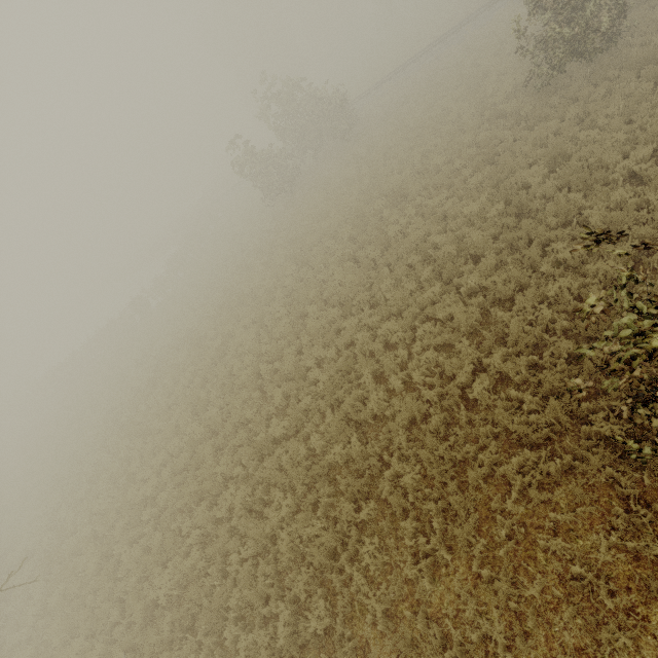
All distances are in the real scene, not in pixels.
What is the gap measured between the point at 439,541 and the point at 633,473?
11.2 ft

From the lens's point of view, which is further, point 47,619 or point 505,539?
point 47,619

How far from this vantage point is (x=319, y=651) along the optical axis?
20.9 feet

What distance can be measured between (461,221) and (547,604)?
413 inches

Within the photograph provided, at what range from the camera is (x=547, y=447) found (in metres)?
6.25

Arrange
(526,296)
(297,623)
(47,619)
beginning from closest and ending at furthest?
(297,623), (526,296), (47,619)

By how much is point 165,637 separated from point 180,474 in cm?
522

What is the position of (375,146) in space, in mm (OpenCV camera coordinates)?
(3241, -12645, 22797)

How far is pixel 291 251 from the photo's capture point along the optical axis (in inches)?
763

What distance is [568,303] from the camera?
7543mm

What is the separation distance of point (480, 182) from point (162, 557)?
16723 millimetres

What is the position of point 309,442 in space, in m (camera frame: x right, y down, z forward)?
(-0.54, 3.25, 9.42)

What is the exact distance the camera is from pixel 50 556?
13.6 m

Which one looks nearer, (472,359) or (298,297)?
(472,359)

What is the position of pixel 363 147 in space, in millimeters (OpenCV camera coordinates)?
(2344, -12350, 22391)

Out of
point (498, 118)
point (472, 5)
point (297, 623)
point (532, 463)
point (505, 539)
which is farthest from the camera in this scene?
point (472, 5)

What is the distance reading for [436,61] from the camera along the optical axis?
2677 centimetres

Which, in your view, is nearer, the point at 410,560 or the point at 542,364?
the point at 410,560

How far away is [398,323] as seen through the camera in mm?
10031

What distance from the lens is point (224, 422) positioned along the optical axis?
42.7ft

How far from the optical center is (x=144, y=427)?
52.4 ft
